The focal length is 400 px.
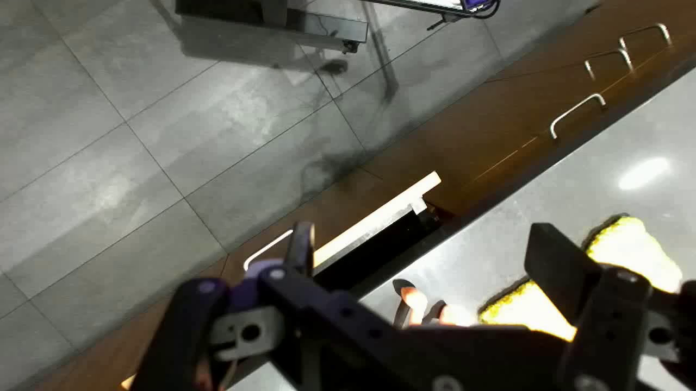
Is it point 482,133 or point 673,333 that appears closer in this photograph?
point 673,333

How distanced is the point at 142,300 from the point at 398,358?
1.477 metres

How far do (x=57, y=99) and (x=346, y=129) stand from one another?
885mm

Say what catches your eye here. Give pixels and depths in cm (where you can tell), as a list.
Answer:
- drawer (375, 220): 54.2 cm
- handle (266, 247)

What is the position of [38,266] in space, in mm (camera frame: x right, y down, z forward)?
(-984, 224, 1266)

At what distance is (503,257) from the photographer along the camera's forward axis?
54.2 cm

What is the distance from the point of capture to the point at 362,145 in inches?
54.59

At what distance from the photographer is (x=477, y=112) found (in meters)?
1.092

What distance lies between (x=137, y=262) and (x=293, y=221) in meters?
0.556

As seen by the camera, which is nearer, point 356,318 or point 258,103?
point 356,318

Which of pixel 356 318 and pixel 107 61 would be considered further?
pixel 107 61

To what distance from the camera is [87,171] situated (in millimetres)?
1249

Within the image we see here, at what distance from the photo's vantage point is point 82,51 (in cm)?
118.9

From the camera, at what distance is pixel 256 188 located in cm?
134.8

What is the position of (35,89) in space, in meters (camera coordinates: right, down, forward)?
(-0.930, -0.317, 1.186)

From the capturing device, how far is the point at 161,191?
1.298m

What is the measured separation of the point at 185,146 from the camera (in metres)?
1.287

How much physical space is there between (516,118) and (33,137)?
4.446 ft
